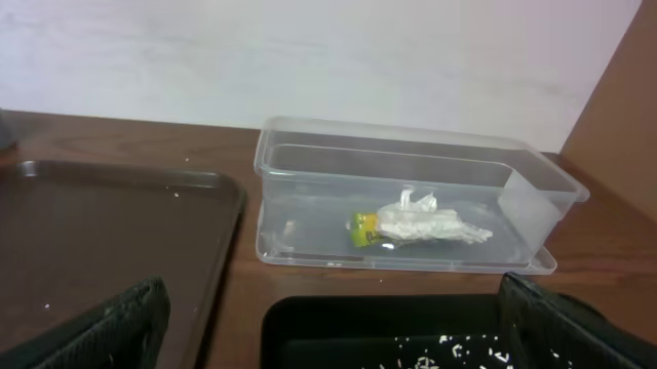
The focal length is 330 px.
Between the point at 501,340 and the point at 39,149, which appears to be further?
the point at 39,149

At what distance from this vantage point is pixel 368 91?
57.5cm

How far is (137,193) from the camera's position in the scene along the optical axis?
1.288 ft

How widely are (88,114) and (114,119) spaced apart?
0.05 m

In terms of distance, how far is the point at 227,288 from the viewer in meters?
0.29

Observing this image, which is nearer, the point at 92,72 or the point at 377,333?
the point at 377,333

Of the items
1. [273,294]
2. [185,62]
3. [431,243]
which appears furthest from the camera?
[185,62]

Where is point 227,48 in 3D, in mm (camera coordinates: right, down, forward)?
(-156, -214, 527)

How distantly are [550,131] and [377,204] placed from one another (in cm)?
51.3

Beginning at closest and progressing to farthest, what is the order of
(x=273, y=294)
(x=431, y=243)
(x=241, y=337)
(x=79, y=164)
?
1. (x=241, y=337)
2. (x=273, y=294)
3. (x=431, y=243)
4. (x=79, y=164)

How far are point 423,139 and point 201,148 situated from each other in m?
0.33

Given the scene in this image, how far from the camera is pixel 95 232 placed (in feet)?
1.08

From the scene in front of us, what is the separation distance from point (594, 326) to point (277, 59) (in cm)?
54.3

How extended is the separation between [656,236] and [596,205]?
0.07m

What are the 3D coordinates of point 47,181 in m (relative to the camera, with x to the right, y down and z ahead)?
(-0.329, -0.001, 0.391)

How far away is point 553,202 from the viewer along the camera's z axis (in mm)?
322

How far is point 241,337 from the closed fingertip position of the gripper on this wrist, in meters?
0.19

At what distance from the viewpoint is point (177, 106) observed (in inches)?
22.56

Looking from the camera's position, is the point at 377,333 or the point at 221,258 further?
the point at 221,258

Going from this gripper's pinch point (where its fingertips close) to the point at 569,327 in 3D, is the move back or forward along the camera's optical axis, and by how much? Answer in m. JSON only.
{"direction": "back", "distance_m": 0.027}

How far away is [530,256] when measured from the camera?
1.180 ft

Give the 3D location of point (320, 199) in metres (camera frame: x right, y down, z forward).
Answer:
(-0.004, 0.015, 0.298)

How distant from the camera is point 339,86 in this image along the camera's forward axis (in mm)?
568

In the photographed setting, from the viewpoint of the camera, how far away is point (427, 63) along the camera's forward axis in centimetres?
55.4

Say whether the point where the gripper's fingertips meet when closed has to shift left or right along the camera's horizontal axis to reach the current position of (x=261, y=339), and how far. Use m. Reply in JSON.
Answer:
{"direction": "left", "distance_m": 0.044}

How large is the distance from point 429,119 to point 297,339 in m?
0.47

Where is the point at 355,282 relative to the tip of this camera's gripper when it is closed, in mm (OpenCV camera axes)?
(29, 59, 220)
